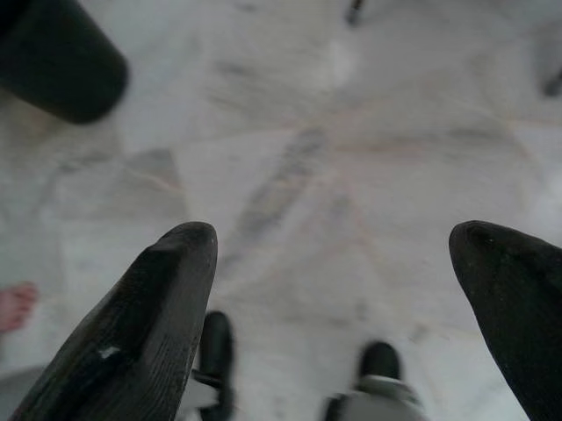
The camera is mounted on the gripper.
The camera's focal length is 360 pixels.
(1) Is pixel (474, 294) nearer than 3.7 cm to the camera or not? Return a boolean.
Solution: false
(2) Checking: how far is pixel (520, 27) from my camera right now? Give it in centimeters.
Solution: 82.4 cm
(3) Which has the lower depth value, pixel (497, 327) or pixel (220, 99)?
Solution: pixel (497, 327)
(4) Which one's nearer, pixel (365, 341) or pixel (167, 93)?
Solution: pixel (365, 341)
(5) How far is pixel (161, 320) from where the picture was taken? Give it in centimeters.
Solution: 6.1 cm
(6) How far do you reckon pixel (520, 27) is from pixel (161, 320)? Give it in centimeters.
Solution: 105.2 cm
